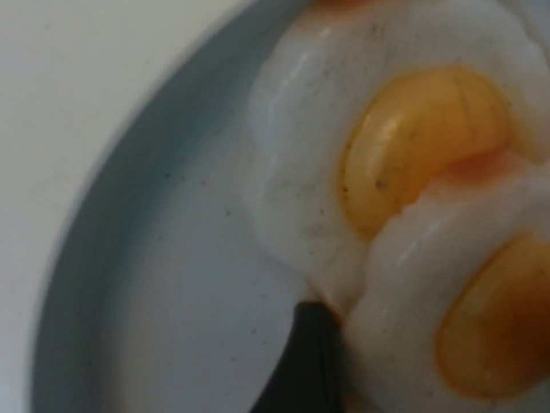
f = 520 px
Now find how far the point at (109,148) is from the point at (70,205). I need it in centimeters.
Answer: 1.5
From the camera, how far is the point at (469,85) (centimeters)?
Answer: 10.7
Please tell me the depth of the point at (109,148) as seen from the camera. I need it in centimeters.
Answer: 10.1
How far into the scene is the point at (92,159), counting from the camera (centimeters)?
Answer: 10.4
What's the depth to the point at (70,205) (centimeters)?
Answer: 10.5
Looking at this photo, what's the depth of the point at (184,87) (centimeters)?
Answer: 10.0
